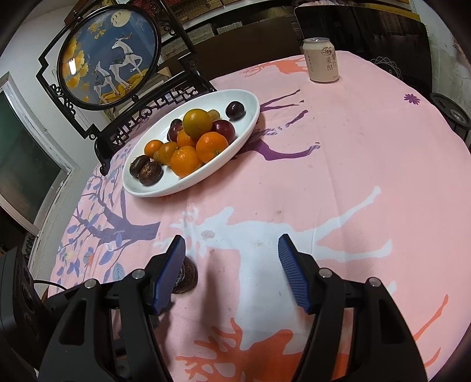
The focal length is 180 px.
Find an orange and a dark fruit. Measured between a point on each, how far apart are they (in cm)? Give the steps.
Orange: at (211, 143), depth ≈ 19.7 cm
Dark fruit: at (138, 163), depth ≈ 26.1 cm
Difference in the image plane ≈ 12.9 cm
Depth difference = 26.1 − 19.7 = 6.4 cm
Total distance = √(difference in the image plane² + depth difference²) = √(12.9² + 6.4²) = 14.4 cm
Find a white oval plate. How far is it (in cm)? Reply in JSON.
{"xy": [192, 179], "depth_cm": 19.0}
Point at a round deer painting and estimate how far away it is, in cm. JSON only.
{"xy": [100, 77], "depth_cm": 30.4}
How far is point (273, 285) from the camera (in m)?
0.12
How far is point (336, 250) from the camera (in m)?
0.12
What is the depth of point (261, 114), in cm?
26.9
